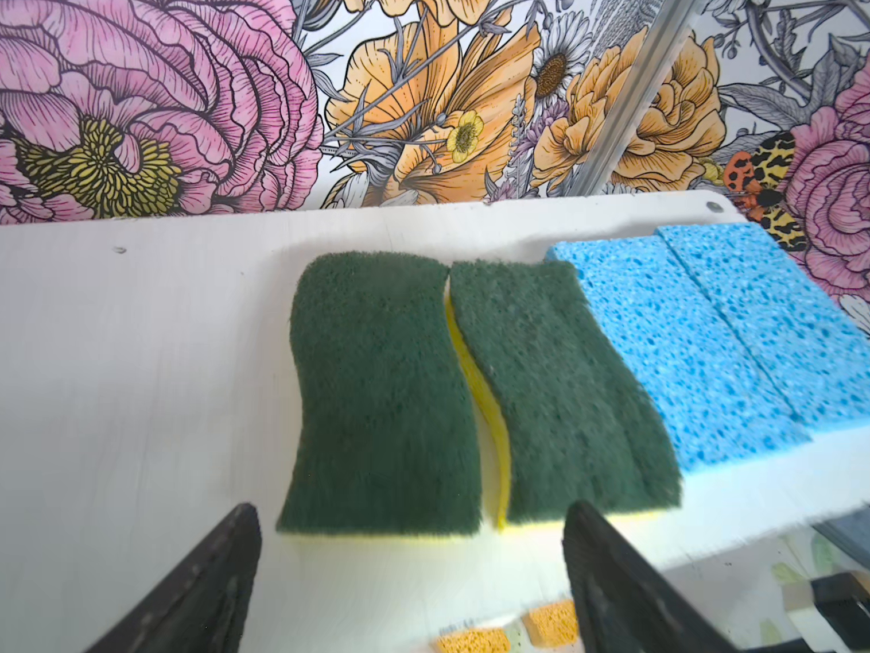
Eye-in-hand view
Using column numbers that increase to the right, is the column of the blue sponge @ column 676, row 343 the bigger number compared with the wavy dark-green sponge @ column 384, row 392?
yes
If someone pokes the right side of the blue sponge @ column 676, row 343 from the camera's perspective, does it slide closer or farther with respect to the wavy dark-green sponge @ column 384, row 392?
closer
